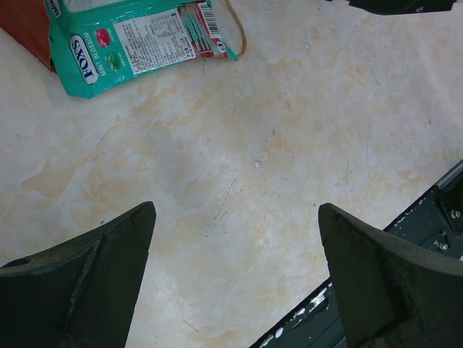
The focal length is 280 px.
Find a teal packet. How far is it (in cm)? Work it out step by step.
Location: (106, 43)
Edges: (51, 48), (231, 48)
Size in the image = 231 - 51 = 180 px
Actual size ≈ 16.6 cm
Depth = focal length · actual size / size in the image = 280 · 16.6 / 180 = 25.8 cm
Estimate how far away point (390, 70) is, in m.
0.42
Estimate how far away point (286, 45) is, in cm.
34.9
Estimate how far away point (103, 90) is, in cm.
24.1
